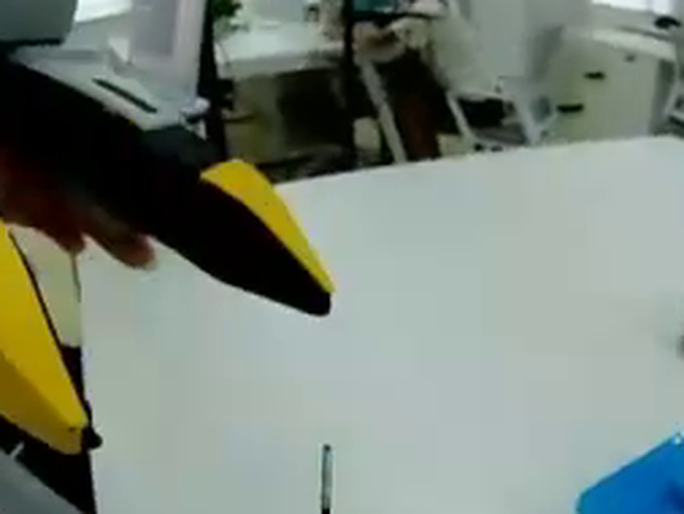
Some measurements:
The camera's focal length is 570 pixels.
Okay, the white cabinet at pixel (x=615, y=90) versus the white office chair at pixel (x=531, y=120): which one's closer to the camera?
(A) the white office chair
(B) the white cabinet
(A) the white office chair
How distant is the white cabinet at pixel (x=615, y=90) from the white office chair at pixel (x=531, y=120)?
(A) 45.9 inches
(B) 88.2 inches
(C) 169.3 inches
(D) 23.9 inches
(A) 45.9 inches
